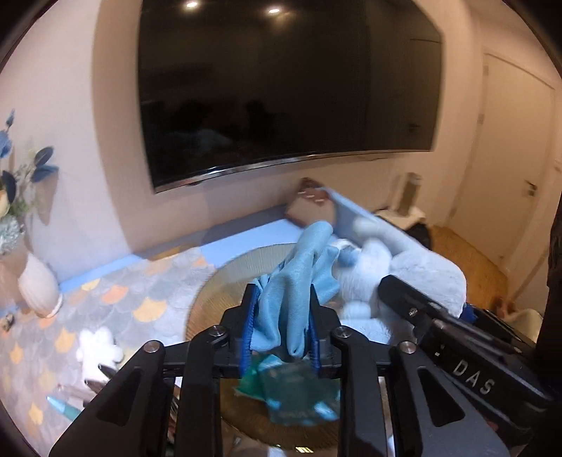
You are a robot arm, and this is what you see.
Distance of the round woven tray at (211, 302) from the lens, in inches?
10.1 inches
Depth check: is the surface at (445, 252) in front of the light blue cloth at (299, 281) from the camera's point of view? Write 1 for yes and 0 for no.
0
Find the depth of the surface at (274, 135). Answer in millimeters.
326 millimeters
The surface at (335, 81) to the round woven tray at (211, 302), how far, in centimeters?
42.6 centimeters
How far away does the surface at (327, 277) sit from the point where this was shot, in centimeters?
12.8 centimeters
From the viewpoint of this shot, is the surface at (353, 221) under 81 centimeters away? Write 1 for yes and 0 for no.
1
